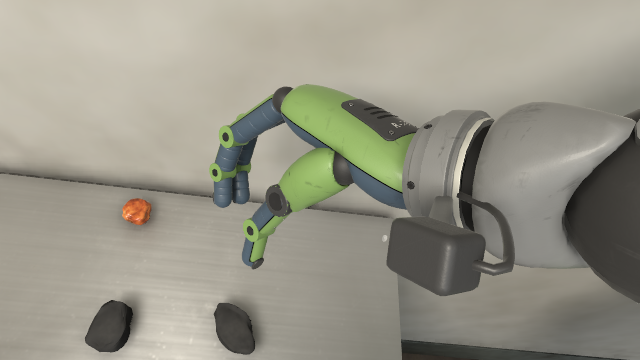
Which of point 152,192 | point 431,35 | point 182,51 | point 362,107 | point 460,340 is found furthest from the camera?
point 460,340

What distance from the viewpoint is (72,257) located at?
519 mm

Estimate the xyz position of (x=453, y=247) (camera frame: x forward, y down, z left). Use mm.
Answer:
(112, 19, -37)

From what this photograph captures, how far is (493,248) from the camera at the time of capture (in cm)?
17.7

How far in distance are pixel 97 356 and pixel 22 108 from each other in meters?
0.296

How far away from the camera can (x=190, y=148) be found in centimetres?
51.2

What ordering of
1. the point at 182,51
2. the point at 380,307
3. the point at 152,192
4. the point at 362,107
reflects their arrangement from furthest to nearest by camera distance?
the point at 152,192 > the point at 380,307 > the point at 182,51 > the point at 362,107

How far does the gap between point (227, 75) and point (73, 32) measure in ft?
0.467

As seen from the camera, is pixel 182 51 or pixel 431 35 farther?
pixel 182 51

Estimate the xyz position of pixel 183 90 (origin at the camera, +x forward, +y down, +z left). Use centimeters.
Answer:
(42.9, -9.5, 14.4)

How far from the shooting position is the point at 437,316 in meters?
1.044

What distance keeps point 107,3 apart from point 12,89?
0.186 metres

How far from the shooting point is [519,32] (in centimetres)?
35.1

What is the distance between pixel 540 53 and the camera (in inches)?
14.47

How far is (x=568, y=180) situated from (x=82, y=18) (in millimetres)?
398

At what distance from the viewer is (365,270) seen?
564 mm

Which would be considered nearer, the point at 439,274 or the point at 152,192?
the point at 439,274

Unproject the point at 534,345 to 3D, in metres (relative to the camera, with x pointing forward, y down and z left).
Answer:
(1.237, 0.504, -0.654)

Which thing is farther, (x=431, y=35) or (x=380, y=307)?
(x=380, y=307)

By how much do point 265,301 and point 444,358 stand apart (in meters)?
1.112

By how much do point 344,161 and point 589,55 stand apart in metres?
0.294

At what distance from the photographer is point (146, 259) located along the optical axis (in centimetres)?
53.1

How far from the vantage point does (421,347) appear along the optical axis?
131.1cm
